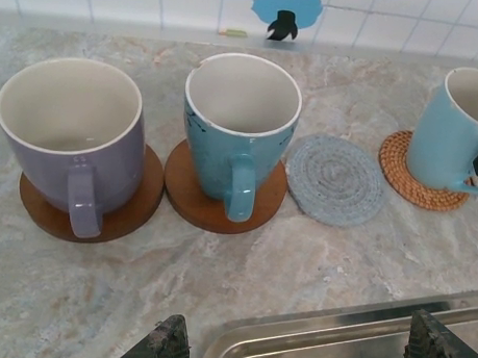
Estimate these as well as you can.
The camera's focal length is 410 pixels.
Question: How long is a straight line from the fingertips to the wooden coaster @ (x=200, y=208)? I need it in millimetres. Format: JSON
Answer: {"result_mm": 261}

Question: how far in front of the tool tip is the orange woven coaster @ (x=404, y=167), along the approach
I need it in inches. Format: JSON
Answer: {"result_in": 13.1}

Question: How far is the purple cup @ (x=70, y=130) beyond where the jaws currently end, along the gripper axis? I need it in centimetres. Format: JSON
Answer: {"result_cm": 24.2}

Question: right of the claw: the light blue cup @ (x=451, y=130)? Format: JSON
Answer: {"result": true}

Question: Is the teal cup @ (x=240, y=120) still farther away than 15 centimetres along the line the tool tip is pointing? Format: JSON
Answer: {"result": true}

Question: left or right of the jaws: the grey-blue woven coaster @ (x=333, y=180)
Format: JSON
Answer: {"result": "right"}

